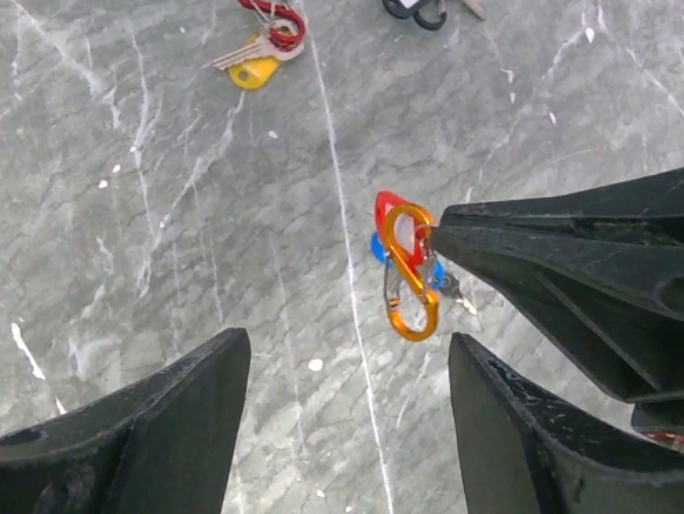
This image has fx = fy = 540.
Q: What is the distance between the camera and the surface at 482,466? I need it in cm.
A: 9.6 cm
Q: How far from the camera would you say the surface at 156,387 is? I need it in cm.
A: 10.0 cm
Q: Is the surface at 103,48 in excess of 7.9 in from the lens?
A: Yep
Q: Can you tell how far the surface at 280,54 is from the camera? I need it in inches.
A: 12.4 in
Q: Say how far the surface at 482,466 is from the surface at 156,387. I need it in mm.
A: 62 mm
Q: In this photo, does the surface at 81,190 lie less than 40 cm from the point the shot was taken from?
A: Yep
